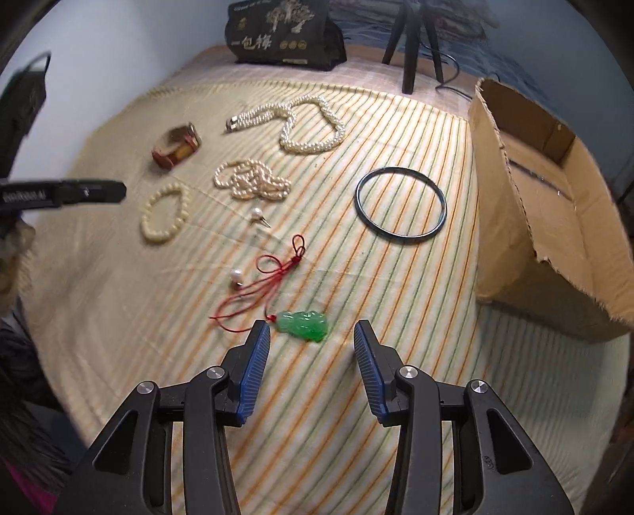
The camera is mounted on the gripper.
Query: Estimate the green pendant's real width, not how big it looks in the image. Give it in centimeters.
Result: 1.5 cm.
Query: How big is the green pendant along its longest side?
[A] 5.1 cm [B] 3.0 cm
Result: B
